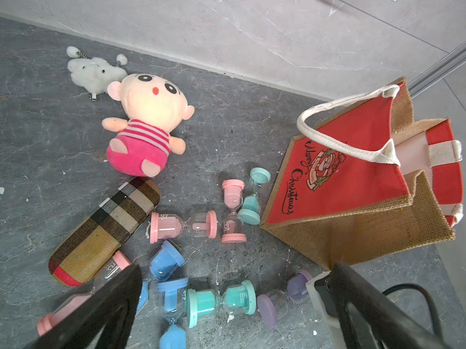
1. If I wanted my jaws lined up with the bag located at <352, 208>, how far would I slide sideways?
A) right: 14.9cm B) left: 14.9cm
A)
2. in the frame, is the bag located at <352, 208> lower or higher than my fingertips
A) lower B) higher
B)
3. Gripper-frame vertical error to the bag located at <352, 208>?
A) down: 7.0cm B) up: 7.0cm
A)
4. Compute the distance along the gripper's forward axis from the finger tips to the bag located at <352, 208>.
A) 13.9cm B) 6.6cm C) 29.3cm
A)
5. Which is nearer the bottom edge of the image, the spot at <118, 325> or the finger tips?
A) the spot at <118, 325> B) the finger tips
A)
